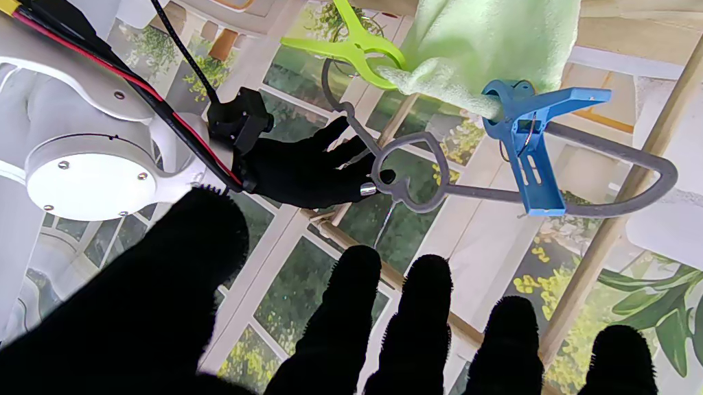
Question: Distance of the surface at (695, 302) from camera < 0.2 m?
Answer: No.

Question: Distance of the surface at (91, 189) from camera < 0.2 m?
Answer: No.

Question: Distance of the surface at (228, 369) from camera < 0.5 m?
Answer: No.

